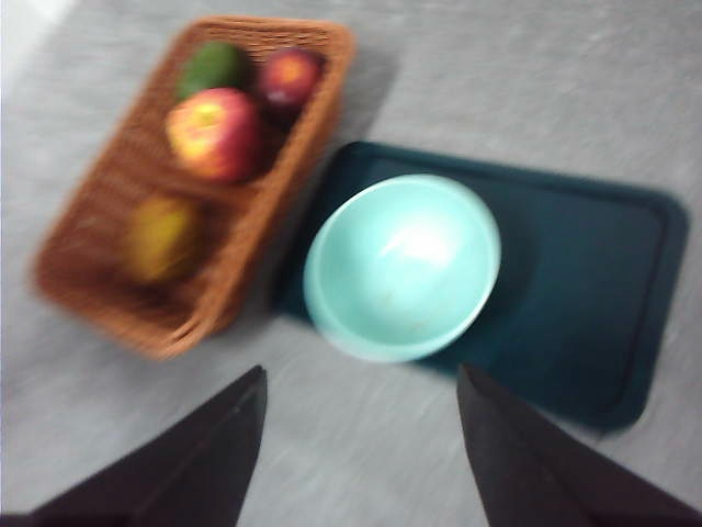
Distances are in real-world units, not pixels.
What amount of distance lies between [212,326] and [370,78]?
0.272 metres

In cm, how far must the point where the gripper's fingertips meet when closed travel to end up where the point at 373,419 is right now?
22.8

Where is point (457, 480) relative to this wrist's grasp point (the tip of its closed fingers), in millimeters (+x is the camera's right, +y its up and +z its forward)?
(60, -105, 183)

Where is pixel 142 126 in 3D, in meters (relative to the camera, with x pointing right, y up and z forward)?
(-0.199, 0.124, 0.454)

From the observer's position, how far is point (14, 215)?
1.786 feet

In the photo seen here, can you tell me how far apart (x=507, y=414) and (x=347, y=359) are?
0.900 ft

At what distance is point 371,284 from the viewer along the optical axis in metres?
0.364

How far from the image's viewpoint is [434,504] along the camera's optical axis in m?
0.305

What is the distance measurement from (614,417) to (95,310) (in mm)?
359

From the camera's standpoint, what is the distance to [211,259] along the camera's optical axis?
424mm

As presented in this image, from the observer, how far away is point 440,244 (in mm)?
357

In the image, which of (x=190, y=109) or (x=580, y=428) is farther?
(x=190, y=109)

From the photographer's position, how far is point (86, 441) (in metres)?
0.399

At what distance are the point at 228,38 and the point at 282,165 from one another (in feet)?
0.600

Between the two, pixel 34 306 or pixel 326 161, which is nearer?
pixel 326 161

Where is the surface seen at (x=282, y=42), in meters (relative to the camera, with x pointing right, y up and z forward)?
(-0.069, 0.195, 0.441)

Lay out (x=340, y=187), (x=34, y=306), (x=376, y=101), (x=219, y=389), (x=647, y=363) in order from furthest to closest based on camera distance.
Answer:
(x=34, y=306) > (x=376, y=101) > (x=340, y=187) > (x=219, y=389) > (x=647, y=363)

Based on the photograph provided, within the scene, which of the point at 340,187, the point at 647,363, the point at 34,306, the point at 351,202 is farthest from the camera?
the point at 34,306

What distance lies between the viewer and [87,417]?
1.340 feet

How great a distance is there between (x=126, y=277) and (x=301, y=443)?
0.741 ft

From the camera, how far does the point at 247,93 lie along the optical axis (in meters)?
0.427

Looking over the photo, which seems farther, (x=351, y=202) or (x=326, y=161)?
(x=326, y=161)

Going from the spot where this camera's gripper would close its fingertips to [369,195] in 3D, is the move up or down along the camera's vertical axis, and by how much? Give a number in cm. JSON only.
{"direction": "up", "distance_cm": 7.6}

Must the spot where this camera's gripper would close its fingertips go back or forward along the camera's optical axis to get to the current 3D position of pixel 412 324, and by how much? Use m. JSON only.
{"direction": "forward", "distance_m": 0.218}

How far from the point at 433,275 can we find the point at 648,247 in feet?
0.459

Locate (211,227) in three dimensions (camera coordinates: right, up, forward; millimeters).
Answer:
(-132, 30, 438)

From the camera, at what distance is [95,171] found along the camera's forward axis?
436mm
